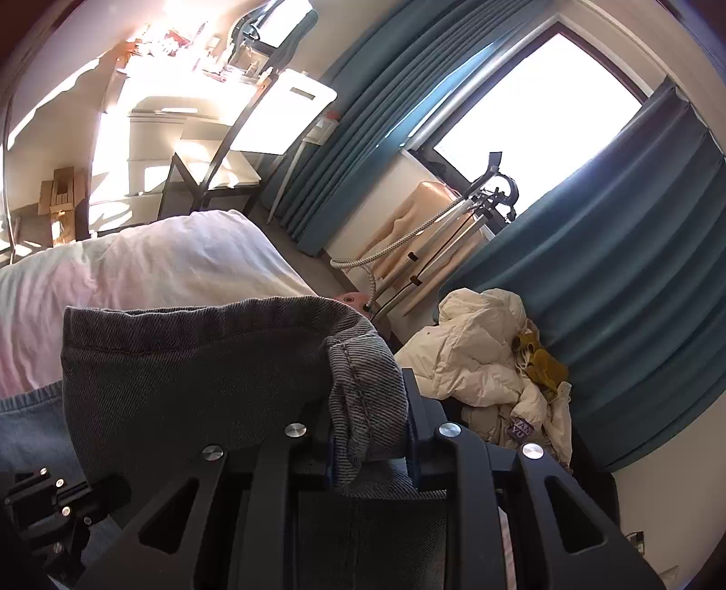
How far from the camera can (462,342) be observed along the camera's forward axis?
0.875 metres

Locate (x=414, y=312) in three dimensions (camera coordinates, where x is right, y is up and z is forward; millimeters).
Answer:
(241, -38, 1477)

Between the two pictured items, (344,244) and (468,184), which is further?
(344,244)

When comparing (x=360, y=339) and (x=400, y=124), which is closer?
(x=360, y=339)

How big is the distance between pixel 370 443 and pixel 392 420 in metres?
0.011

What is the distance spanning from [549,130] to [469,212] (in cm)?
73.3

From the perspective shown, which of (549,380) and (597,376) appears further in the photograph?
(597,376)

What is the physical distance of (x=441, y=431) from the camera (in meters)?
0.075

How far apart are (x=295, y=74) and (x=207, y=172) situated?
1.525 feet

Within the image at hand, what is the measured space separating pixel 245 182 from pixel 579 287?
61.09 inches

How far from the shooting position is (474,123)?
3.840 feet

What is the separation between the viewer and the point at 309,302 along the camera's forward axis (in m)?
0.114

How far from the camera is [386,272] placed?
1.414m

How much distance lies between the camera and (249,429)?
112 millimetres

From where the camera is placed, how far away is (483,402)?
828mm

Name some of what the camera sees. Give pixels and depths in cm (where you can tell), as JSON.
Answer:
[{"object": "garment steamer stand", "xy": [477, 204], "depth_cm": 96.7}, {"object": "bright window", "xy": [536, 104]}, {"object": "white folding chair", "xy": [282, 113], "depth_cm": 75.3}, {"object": "sunlit dresser", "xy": [154, 122]}]

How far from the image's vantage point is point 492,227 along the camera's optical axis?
1.170m

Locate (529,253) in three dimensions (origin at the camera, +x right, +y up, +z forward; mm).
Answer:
(719, 229, 1092)
